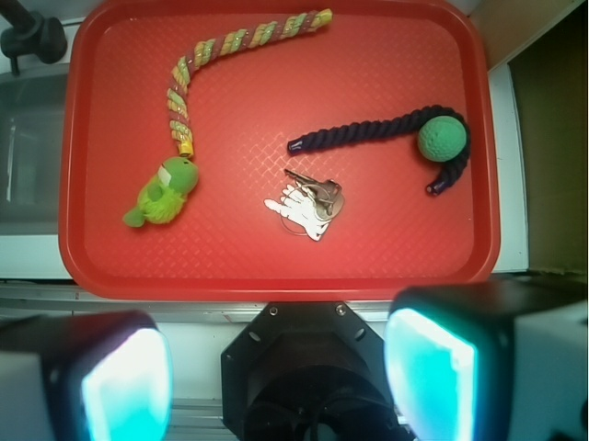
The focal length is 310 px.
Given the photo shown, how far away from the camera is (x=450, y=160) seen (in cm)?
28.3

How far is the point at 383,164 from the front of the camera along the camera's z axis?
292mm

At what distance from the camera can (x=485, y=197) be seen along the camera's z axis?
0.279m

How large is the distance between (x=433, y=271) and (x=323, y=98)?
0.198 metres

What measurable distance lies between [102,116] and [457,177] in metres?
0.347

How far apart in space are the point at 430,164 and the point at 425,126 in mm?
39

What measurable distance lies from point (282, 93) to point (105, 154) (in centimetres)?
18.0

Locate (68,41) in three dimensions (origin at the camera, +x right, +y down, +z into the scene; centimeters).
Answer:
(-21.9, -19.0, 28.9)

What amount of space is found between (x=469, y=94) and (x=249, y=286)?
0.287 m

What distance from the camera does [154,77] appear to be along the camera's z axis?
0.941 ft

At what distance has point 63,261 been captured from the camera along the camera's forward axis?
26.2cm

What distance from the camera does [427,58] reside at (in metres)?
0.297

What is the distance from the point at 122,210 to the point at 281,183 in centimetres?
15.1

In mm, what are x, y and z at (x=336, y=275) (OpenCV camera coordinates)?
(53, 47, 284)

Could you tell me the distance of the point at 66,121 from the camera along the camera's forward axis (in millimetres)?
271

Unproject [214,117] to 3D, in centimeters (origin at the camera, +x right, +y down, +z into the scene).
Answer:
(-6.2, -10.3, 28.7)

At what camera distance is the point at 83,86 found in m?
0.279

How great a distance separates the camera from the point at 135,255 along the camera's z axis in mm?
280
